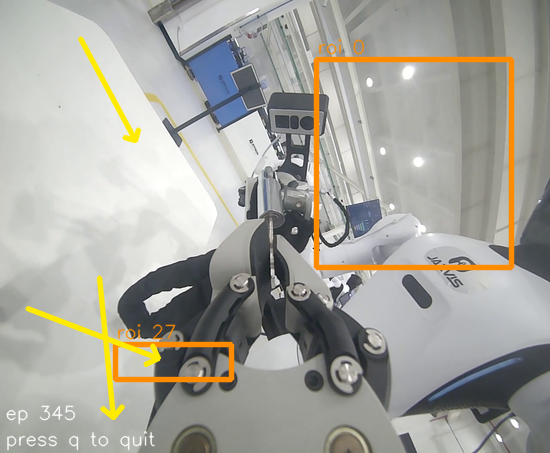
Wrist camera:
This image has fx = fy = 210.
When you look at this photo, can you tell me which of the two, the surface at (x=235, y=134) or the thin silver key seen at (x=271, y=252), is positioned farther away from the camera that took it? the surface at (x=235, y=134)
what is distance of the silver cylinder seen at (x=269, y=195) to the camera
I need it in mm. 156 mm
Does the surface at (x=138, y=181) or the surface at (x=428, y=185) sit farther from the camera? the surface at (x=428, y=185)
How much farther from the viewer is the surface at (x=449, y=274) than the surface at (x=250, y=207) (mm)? 121 mm
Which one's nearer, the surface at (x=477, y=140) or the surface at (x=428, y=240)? the surface at (x=428, y=240)
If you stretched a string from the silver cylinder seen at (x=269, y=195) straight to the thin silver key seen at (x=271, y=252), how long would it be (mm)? 50 mm
